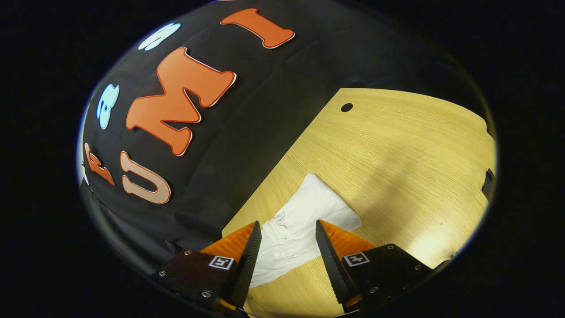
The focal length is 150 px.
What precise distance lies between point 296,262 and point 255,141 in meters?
0.470

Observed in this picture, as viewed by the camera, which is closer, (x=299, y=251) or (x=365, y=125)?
(x=299, y=251)

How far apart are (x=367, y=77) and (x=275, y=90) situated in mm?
452

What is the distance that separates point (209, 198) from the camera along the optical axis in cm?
57.8

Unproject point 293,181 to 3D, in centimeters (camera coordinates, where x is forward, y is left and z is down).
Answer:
(49.1, -3.5, 7.7)

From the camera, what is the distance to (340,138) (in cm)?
42.0

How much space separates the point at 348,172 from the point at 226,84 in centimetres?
46.8

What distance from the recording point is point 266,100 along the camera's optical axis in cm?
44.3

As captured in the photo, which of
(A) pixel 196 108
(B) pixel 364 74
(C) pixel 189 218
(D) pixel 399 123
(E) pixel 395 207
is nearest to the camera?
(E) pixel 395 207

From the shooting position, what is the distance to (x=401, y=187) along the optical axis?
0.697 feet

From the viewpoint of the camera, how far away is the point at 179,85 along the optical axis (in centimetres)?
28.3

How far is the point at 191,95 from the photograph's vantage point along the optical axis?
323mm

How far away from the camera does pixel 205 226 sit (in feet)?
2.170

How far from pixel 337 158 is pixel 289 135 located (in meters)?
0.247

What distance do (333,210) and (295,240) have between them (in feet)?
0.443

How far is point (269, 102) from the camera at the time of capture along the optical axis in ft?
1.486

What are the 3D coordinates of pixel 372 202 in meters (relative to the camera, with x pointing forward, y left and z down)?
(0.252, -0.193, 0.100)

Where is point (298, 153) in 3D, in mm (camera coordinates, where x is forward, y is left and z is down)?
(553, -58, -41)

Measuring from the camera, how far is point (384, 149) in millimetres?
285

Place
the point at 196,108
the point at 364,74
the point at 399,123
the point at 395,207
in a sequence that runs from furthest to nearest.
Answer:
the point at 364,74, the point at 196,108, the point at 399,123, the point at 395,207

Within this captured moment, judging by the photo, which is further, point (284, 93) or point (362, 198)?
point (284, 93)

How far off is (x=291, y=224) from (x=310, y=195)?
0.106m

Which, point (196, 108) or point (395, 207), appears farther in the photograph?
point (196, 108)
